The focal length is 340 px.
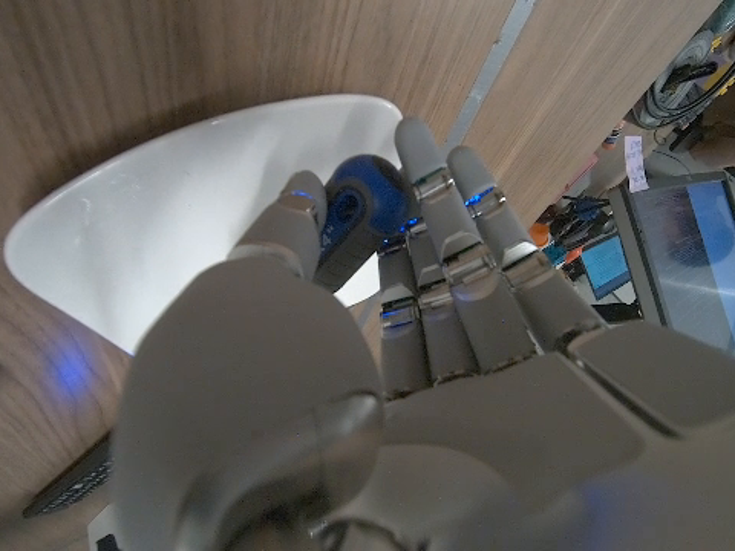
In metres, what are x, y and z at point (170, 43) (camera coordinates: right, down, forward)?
(-0.077, -0.083, 0.139)

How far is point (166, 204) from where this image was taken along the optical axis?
16.6 cm

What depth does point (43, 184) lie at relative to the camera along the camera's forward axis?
0.497ft

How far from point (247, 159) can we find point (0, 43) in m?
0.083

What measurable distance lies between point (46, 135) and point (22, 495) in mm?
371

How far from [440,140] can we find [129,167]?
0.199 metres

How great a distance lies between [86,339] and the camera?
0.226 m

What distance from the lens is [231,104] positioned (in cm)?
16.7

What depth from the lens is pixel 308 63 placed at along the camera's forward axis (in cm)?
17.1

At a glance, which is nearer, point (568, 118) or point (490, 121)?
point (490, 121)

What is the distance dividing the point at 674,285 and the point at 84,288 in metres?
0.714

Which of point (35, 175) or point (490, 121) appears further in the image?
point (490, 121)

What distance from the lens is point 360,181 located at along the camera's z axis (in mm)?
127

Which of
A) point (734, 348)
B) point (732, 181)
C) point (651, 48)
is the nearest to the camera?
point (651, 48)

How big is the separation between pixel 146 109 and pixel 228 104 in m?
0.034

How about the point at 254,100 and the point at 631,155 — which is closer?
the point at 254,100

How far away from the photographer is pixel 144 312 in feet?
0.699

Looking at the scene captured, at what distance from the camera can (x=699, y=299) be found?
0.567 m

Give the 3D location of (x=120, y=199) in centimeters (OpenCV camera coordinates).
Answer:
(-10.7, -3.0, 15.1)

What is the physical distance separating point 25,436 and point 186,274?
0.204m

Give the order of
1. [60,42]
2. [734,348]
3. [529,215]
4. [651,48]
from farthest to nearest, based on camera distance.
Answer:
[734,348] > [529,215] > [651,48] > [60,42]

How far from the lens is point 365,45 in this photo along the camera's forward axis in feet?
0.586

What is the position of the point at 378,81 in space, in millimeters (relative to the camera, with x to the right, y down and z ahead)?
(7, -100, 197)
